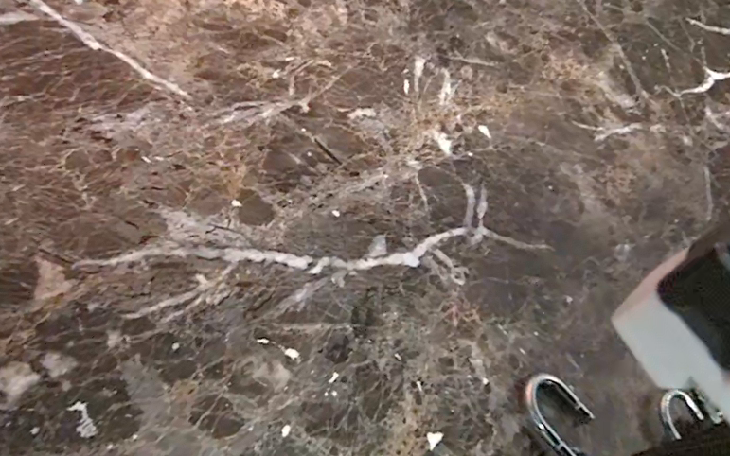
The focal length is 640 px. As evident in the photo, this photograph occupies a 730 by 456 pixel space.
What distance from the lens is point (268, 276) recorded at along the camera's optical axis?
26.6 cm

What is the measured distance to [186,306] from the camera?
0.246 m

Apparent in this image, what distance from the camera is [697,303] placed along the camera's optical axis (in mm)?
174

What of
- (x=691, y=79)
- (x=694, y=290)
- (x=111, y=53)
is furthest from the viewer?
(x=691, y=79)

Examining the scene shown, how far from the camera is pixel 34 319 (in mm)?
222

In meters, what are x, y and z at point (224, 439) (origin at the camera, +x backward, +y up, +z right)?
(-0.232, -0.073, -0.052)

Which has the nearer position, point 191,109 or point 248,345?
point 248,345

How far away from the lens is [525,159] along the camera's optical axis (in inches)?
14.21

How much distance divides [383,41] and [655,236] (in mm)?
193

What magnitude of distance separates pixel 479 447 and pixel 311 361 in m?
0.083

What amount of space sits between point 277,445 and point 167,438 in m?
0.041

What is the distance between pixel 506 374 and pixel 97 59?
0.224 meters

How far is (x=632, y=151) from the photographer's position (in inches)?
15.92

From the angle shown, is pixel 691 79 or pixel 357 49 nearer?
pixel 357 49

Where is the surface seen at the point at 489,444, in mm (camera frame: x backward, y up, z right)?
(-278, -89, 54)

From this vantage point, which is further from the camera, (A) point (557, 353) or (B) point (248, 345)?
(A) point (557, 353)

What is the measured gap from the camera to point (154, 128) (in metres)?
0.271

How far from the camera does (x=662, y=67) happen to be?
0.456 m

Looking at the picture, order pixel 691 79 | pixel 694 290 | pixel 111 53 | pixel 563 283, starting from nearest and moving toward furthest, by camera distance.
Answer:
1. pixel 694 290
2. pixel 111 53
3. pixel 563 283
4. pixel 691 79

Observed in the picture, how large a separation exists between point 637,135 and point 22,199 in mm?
353

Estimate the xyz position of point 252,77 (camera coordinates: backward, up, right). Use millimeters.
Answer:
(-304, 66, -54)

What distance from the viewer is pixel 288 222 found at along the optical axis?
28.0 cm

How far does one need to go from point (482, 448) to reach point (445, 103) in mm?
172
